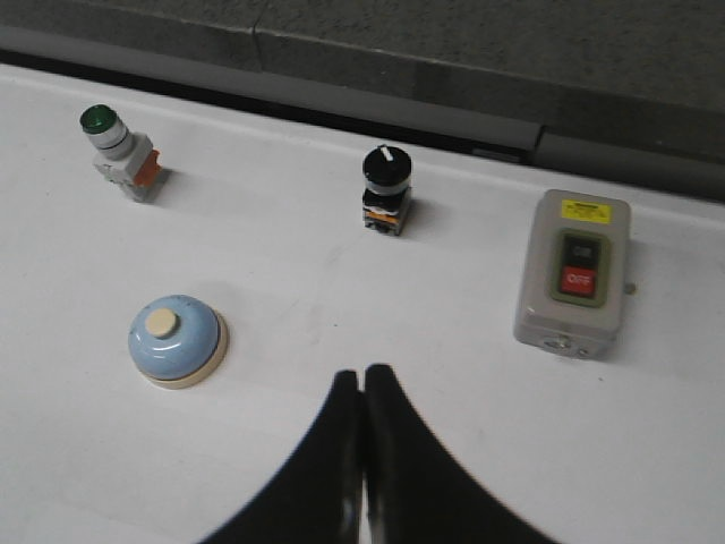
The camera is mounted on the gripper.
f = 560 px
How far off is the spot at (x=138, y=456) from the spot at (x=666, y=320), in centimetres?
36.4 centimetres
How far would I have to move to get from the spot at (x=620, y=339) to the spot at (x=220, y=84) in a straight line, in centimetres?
38.5 centimetres
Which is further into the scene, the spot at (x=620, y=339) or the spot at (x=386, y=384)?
The spot at (x=620, y=339)
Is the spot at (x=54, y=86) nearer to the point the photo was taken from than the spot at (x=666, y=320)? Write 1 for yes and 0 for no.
0
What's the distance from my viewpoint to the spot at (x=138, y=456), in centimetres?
36.1 centimetres
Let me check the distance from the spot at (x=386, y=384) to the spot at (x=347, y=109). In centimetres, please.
40.4 centimetres
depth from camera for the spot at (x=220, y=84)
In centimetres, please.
49.9 centimetres
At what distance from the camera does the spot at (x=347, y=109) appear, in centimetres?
47.7 centimetres
